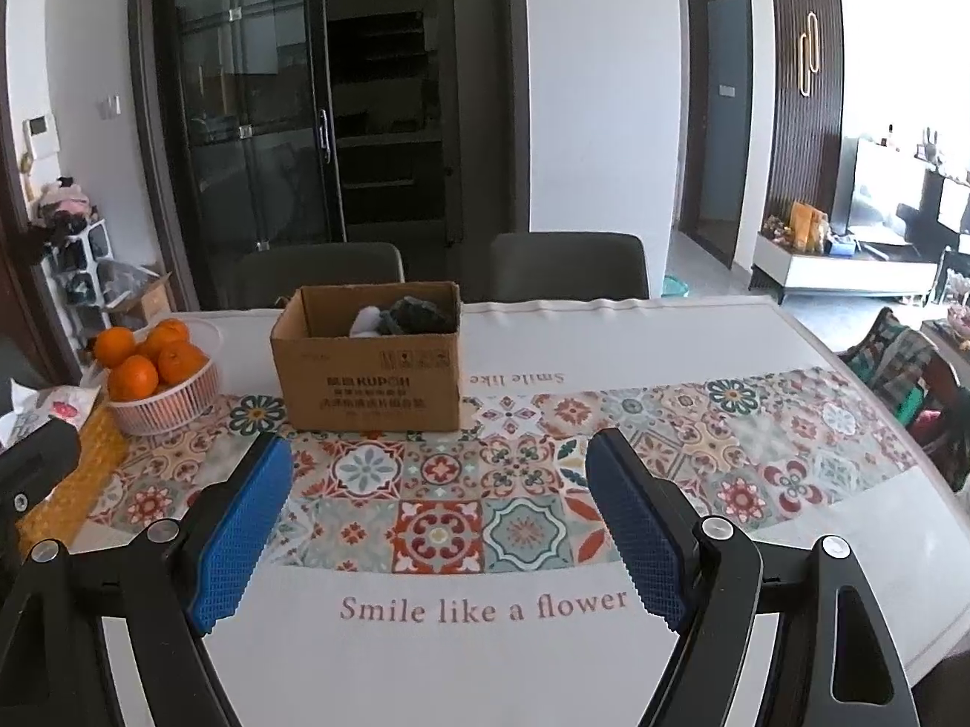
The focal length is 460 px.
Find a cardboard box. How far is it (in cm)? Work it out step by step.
Location: (373, 369)
Opposite edges: (272, 356), (459, 356)
Size in the image = 459 - 272 = 187 px
Actual size ≈ 22.8 cm
Distance = focal length * actual size / size in the image = 460 * 22.8 / 187 = 56.1 cm
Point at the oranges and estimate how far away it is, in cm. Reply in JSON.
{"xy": [153, 361], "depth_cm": 60.3}
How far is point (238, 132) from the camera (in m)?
1.634
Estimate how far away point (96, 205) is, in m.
1.648
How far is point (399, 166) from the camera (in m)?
3.433
